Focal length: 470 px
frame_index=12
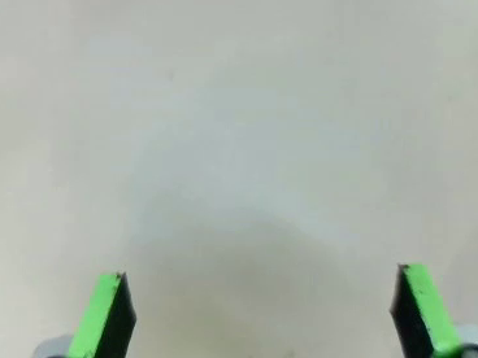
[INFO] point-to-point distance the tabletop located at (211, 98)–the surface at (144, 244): 10.1 cm
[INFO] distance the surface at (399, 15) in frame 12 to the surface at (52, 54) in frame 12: 24.5 cm
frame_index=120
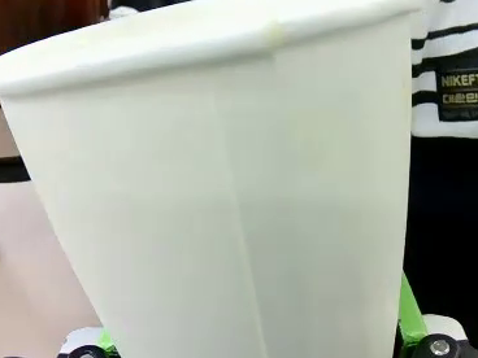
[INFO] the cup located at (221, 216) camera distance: 6.8 cm
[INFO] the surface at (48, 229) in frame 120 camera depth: 45.3 cm
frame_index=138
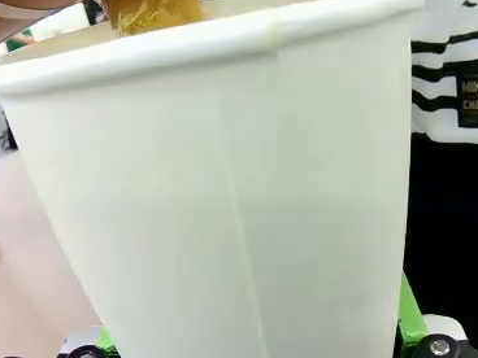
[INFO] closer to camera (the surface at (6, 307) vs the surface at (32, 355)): the surface at (32, 355)
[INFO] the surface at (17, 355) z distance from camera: 27.6 cm
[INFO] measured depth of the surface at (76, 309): 31.5 cm
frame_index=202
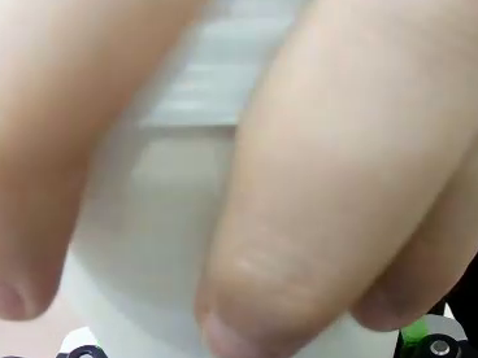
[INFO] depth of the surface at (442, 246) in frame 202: 6.1 cm
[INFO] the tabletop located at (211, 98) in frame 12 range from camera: 29.7 cm
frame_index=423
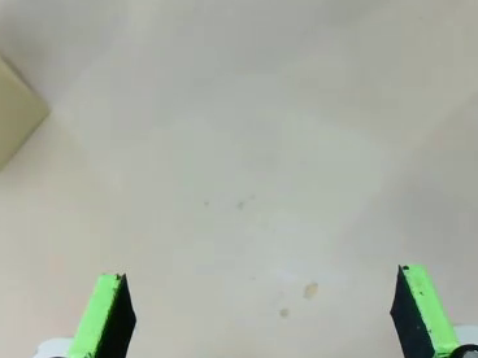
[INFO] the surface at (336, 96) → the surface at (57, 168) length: 24.2 cm
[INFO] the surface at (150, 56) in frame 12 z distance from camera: 29.3 cm
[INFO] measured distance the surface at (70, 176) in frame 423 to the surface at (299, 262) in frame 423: 20.5 cm
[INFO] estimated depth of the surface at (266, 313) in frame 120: 7.7 cm
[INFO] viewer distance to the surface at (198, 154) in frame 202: 6.0 cm
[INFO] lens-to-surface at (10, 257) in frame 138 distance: 41.2 cm
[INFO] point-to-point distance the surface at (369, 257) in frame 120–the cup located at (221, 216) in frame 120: 2.9 cm
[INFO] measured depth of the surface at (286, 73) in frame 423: 36.6 cm
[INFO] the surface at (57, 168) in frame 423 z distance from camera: 39.2 cm
